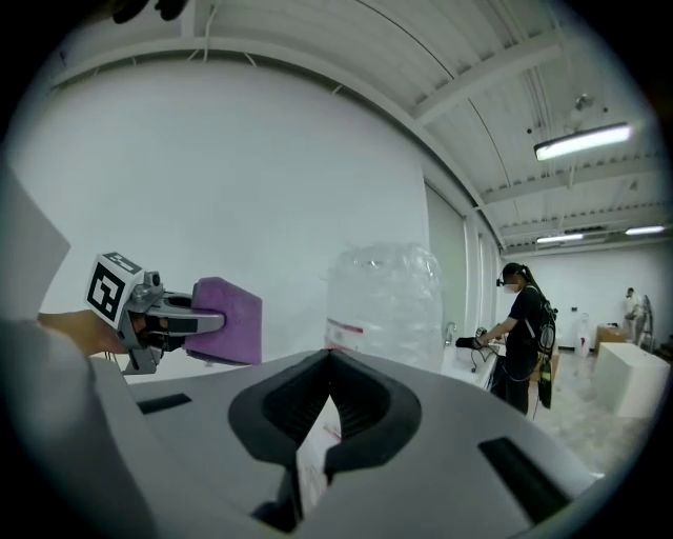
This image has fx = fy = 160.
Query: Estimate the real-world distance between pixel [265, 342] and pixel [350, 198]. Answer in inches. Answer in a sentence.
Result: Measured point to point, pixel [265, 342] and pixel [350, 198] are 31.4 in apart.
Query: Does pixel [265, 342] fall at a range of less than 10 in from the camera? Return a boolean.
Result: false
Query: Let me know the depth of pixel [350, 198]. Answer in inches. Answer in a sentence.
Result: The range from the camera to pixel [350, 198] is 31.6 in.
Query: What is the distance between the camera and pixel [461, 280], in inches? Answer in a sentence.
Result: Pixel [461, 280] has a depth from the camera of 68.5 in.
Query: Range to pixel [225, 235], in inches? Answer in a sentence.
Result: The depth at pixel [225, 235] is 20.7 in.
Query: Which sits closer to the camera, pixel [330, 168] or pixel [442, 181], in this frame? Answer in a sentence.
Result: Of pixel [330, 168] and pixel [442, 181], the camera is closer to pixel [330, 168].
Query: At what distance from the camera does pixel [332, 246] appear, in inches? Answer in a sentence.
Result: The depth of pixel [332, 246] is 28.9 in.
